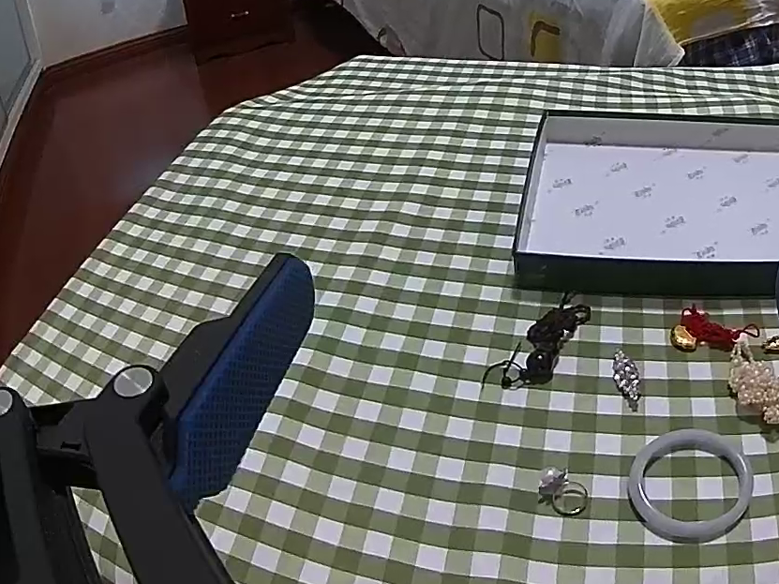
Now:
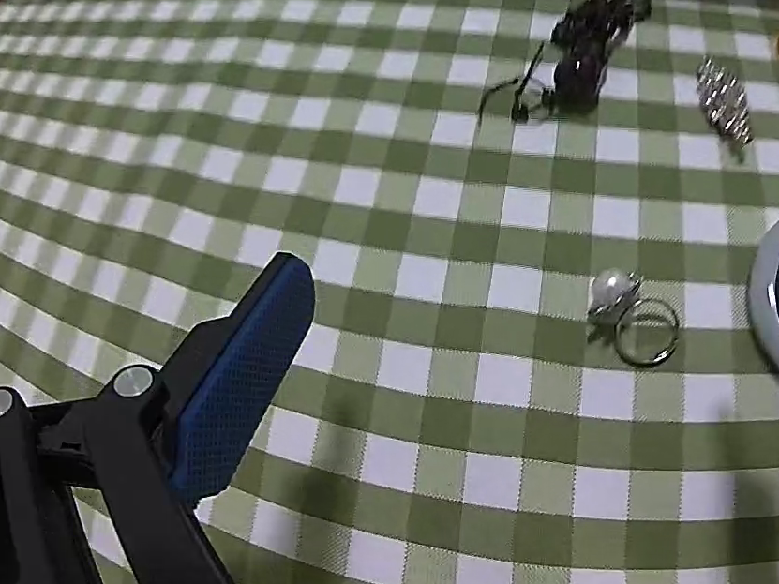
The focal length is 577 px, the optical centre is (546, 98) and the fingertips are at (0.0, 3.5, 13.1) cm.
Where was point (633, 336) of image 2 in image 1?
[562, 501]
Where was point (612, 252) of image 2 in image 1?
[553, 458]
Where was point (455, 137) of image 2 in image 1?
[468, 395]
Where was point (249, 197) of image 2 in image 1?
[346, 421]
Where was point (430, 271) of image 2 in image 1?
[455, 465]
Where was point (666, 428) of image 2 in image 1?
[578, 545]
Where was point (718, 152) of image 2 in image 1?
[621, 404]
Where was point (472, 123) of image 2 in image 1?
[478, 387]
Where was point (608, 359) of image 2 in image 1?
[548, 511]
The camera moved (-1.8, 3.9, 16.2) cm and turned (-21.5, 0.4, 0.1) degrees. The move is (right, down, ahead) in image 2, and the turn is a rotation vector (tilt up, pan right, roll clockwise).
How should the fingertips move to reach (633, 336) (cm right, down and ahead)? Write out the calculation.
Match in image 1: (562, 501)
Lens distortion: too large to triangulate
Depth by eye ~ 15.4 cm
Right of the camera ~ 2.5 cm
Down from the camera ~ 6.8 cm
Offset = (right, down, depth) - fingertips = (2.5, 6.8, 15.4) - (0.0, 3.5, 13.1) = (2.5, 3.3, 2.3) cm
Between the fingers? no
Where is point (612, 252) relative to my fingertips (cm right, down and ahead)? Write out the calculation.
Match in image 1: (553, 458)
Lens distortion: significant, but it mostly cancels in the depth
Corrected for the turn = (553, 458) rotated by (21.5, -0.4, -0.1) degrees = (549, 205)
Shift in x = 549 - 612 = -63 px
Pixels from centre = 549 - 546 = 3 px
Depth = (focal length * move right - pixels from centre * move ahead) / shift = (577 * (-1.8) - 3 * 16.2) / (-63) = (-1038.6 - 48.6) / (-63) = -1087.2 / (-63) = 17.3 cm
Right of the camera ~ 2.0 cm
Down from the camera ~ 4.8 cm
Offset = (right, down, depth) - fingertips = (2.0, 4.8, 17.3) - (0.0, 3.5, 13.1) = (2.0, 1.3, 4.2) cm
Between the fingers? no
